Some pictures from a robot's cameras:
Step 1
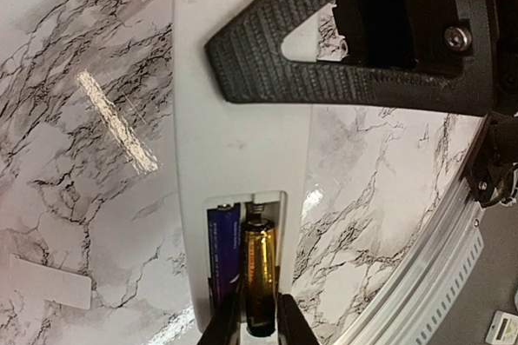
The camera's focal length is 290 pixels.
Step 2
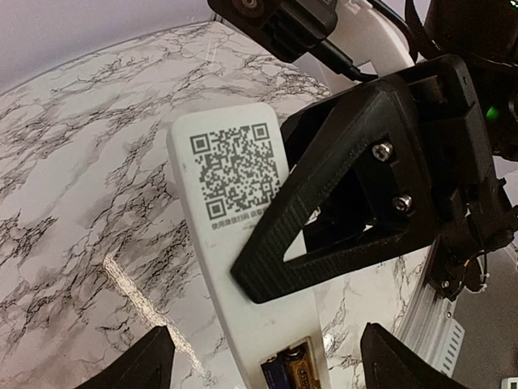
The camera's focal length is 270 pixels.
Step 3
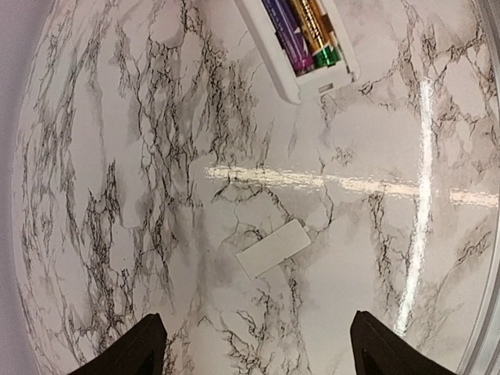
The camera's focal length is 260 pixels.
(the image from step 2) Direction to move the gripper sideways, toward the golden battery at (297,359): right.
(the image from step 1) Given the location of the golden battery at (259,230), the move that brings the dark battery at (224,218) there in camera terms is 10 mm right, 5 mm down and 5 mm forward.
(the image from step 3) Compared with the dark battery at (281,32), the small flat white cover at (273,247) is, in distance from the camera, farther.
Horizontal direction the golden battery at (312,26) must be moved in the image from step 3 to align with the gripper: left.
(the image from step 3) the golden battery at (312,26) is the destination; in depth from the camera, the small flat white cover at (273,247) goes closer
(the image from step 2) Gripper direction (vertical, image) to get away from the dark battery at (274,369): up.
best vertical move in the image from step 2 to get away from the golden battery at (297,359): up
